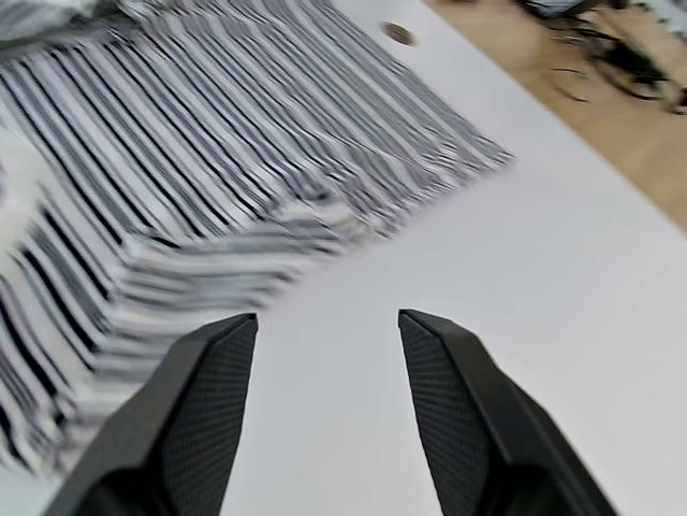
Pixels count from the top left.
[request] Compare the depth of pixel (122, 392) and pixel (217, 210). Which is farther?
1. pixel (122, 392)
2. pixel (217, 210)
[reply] 2. pixel (217, 210)
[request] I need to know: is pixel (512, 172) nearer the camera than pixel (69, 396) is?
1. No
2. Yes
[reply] 1. No
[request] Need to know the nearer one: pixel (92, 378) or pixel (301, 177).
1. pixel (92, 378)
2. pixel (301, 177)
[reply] 1. pixel (92, 378)
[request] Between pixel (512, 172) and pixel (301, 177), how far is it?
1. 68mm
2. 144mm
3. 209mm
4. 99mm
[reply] 3. 209mm
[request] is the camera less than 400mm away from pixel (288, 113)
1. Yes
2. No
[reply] 1. Yes
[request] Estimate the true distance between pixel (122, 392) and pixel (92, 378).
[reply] 14mm.
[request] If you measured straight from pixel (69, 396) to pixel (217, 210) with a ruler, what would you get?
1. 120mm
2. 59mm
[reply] 1. 120mm
